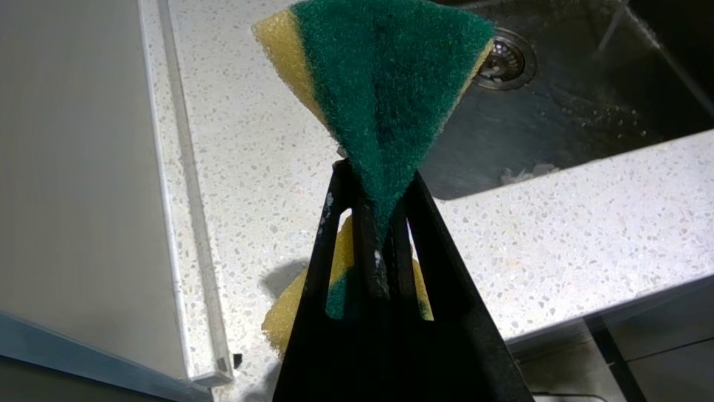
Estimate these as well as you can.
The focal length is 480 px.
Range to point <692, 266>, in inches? Around 12.7 inches.
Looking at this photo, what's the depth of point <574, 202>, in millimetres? Around 342 millimetres.
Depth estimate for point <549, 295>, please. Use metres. Around 0.311 metres.
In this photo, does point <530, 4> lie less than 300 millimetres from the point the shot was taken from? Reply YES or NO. NO.
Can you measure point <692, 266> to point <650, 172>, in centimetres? Around 7.2 centimetres.
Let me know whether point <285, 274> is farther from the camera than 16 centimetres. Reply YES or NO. YES.
